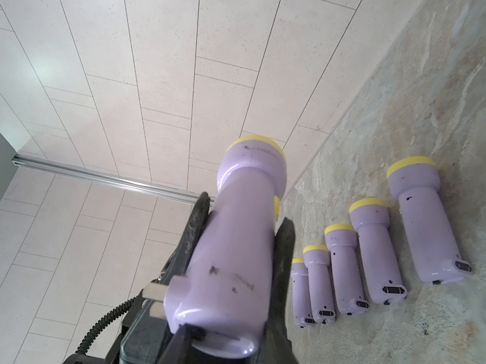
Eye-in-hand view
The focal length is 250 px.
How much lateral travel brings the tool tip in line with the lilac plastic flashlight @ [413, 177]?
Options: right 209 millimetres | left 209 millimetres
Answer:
right 209 millimetres
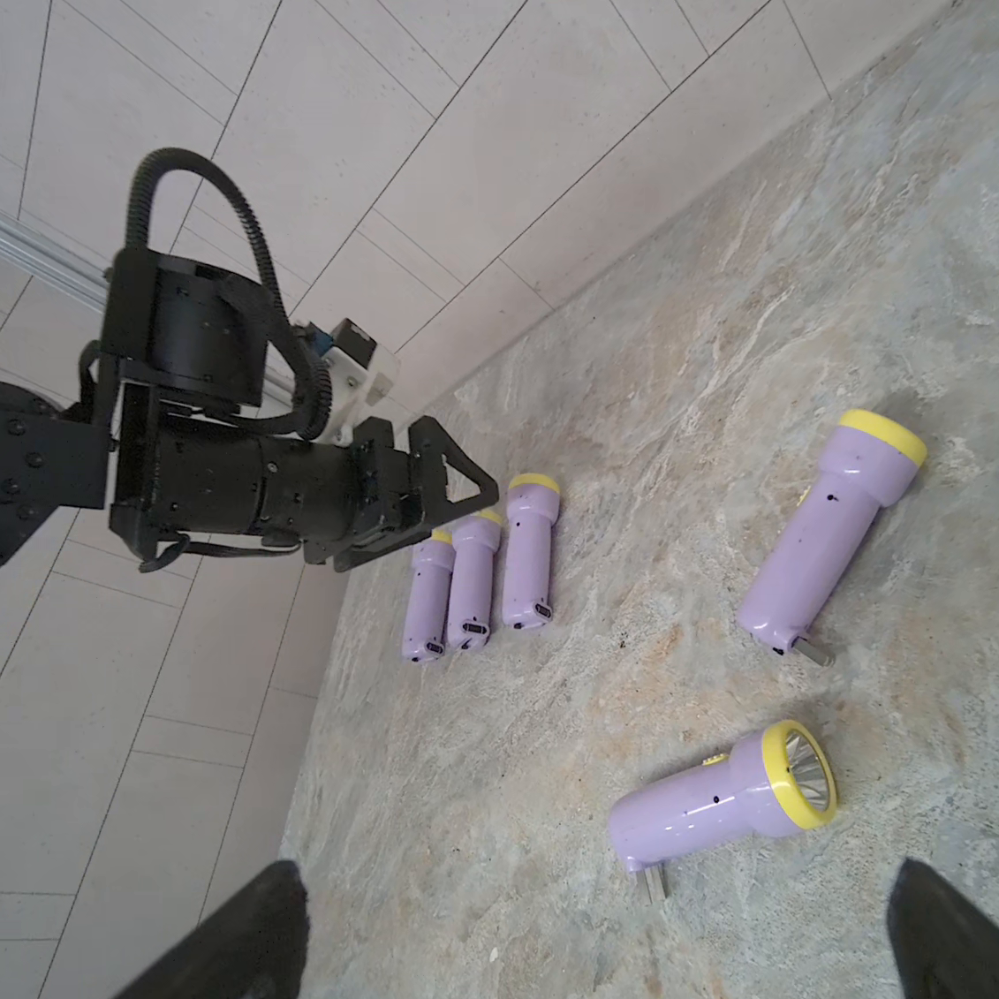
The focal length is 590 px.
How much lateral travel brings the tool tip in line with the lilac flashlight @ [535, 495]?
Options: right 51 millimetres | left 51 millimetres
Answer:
left 51 millimetres
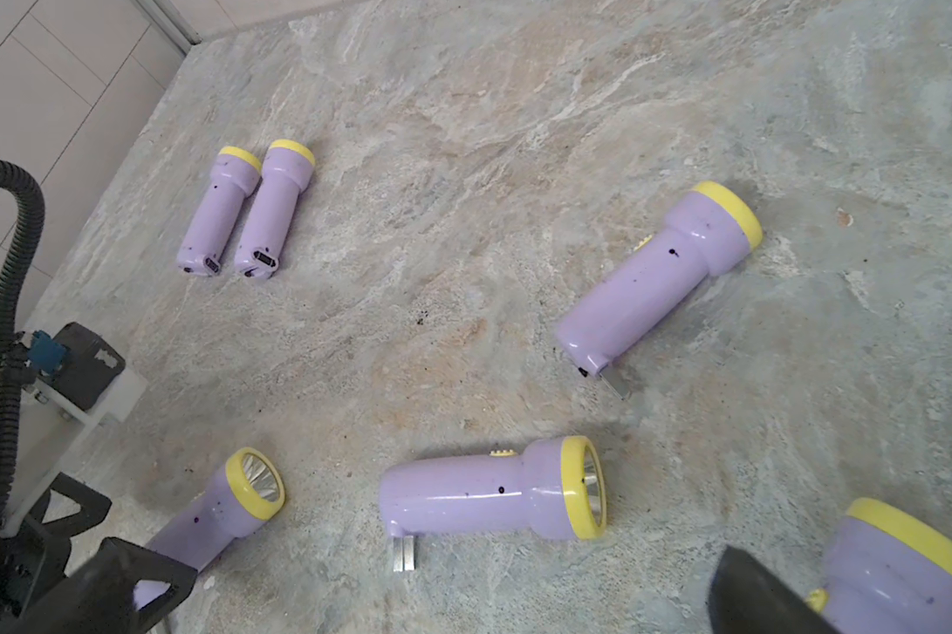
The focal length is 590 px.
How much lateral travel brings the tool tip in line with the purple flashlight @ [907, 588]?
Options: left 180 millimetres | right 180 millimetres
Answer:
right 180 millimetres
